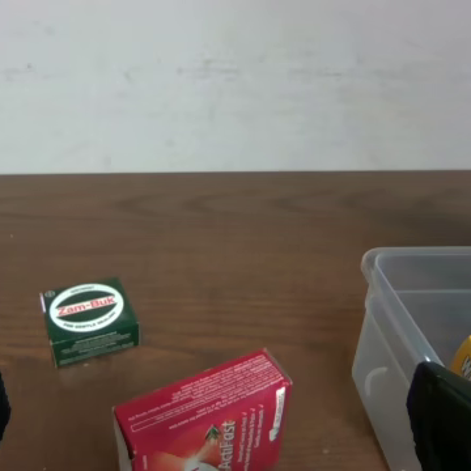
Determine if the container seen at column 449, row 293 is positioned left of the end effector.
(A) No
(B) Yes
A

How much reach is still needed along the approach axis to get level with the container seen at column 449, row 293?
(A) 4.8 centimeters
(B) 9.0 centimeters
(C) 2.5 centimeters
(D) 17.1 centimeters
D

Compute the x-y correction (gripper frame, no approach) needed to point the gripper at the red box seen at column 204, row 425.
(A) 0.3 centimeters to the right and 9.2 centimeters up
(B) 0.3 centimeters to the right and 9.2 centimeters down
B

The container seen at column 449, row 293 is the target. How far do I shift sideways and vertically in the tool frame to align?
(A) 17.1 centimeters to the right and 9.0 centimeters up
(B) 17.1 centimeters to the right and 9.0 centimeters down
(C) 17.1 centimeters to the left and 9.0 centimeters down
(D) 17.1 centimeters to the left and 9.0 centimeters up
B

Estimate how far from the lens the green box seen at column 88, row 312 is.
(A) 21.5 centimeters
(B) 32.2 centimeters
B

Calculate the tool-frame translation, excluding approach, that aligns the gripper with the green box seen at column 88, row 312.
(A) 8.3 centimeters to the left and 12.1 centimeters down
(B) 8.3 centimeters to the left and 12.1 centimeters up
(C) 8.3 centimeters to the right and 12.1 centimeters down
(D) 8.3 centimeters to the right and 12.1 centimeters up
A

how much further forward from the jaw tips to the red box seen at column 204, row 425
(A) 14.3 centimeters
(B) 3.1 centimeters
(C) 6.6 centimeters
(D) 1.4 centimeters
C

